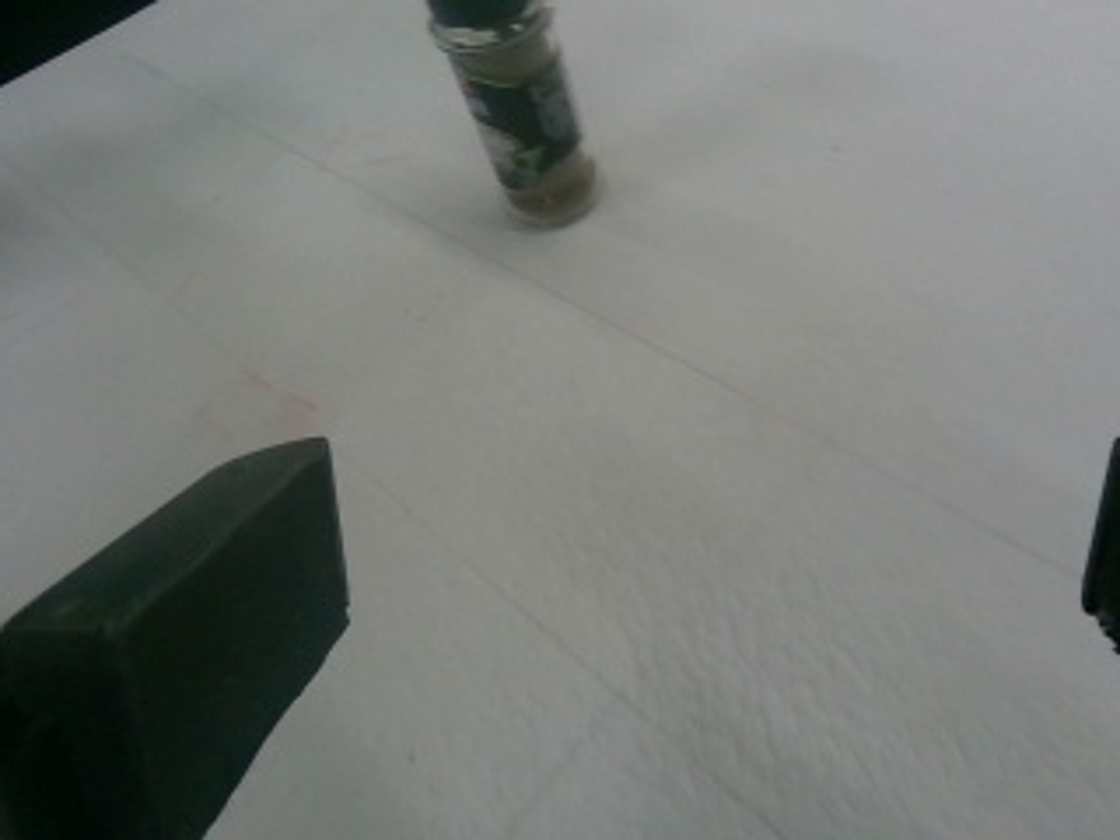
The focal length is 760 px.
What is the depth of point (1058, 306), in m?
0.238
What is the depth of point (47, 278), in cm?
34.3
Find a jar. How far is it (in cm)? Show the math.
Location: (526, 138)
Endpoints: (472, 112), (567, 89)
Size in pixels = √((567 − 472)² + (112 − 89)²) = 98 px
Real size ≈ 3.4 cm
Distance from the camera = focal length × real size ÷ size in pixels = 760 × 3.4 ÷ 98 = 26.4 cm
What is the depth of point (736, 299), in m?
0.263
